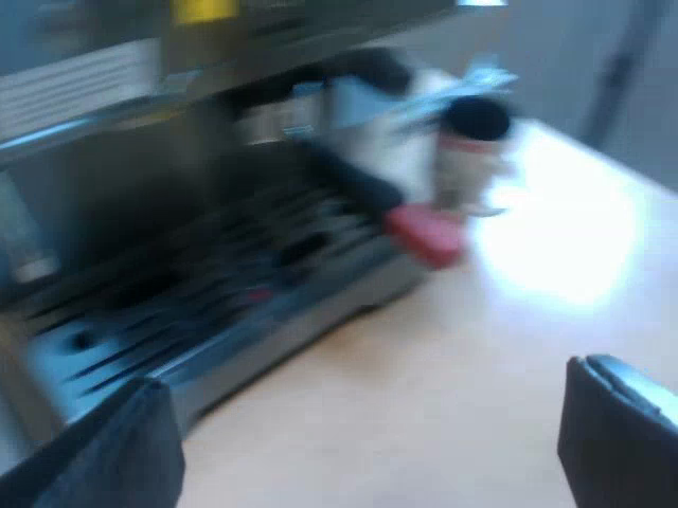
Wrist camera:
Tell me the distance from the camera to pixel (47, 435).
=> Pixel (47, 435) sits 361 millimeters from the camera.
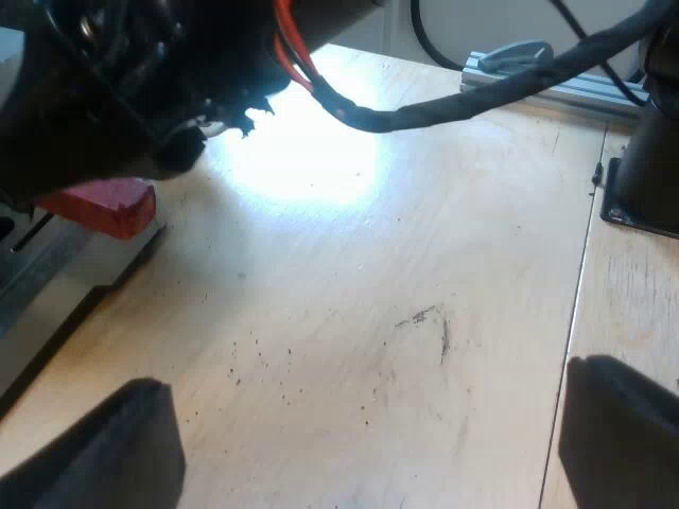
Tell me the distance from the camera to pixel (466, 423).
=> Pixel (466, 423) sits 358 millimeters from the camera.
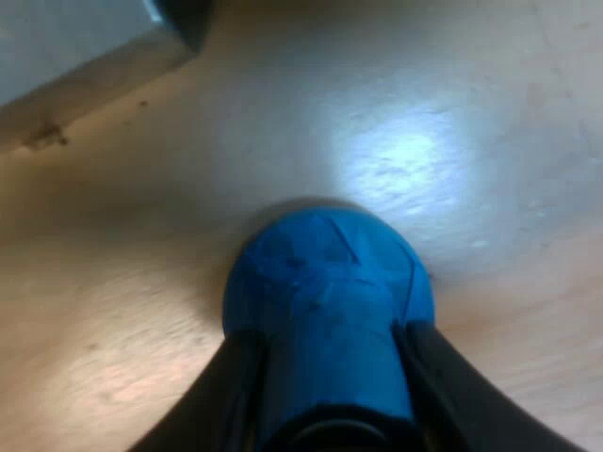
Tell me the distance from the camera to pixel (305, 242).
=> Pixel (305, 242) sits 125 millimeters from the camera.
